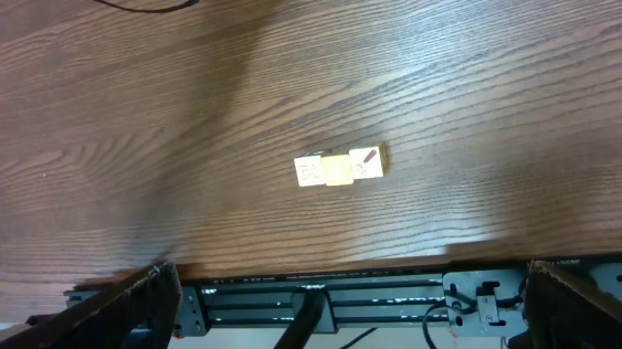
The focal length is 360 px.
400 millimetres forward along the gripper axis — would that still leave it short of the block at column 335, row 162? No
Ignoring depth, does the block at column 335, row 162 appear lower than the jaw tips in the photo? No
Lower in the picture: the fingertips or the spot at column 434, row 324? The spot at column 434, row 324
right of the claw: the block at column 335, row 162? No
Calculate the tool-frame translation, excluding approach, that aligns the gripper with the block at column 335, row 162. Left: 17 millimetres, down: 91 millimetres
